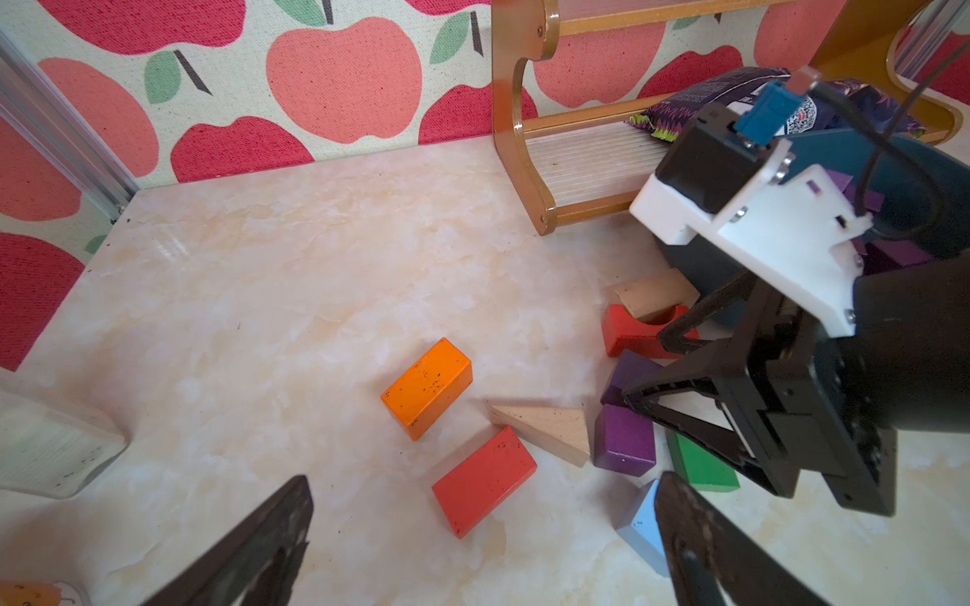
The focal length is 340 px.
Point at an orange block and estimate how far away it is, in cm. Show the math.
Location: (428, 388)
Edges: (398, 419), (463, 354)
Size in pixels = √((463 - 398)² + (419 - 354)²) = 92 px
Actual size ≈ 5.9 cm
Distance from the camera = focal length · actual size / size in pixels = 340 · 5.9 / 92 = 21.8 cm
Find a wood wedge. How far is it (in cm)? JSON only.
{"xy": [546, 434], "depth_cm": 20.7}
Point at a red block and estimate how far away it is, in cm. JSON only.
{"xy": [482, 479], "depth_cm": 20.5}
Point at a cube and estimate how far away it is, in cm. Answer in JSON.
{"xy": [624, 440], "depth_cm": 20.0}
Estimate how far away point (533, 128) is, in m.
0.437
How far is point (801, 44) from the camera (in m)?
0.485
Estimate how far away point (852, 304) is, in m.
0.125
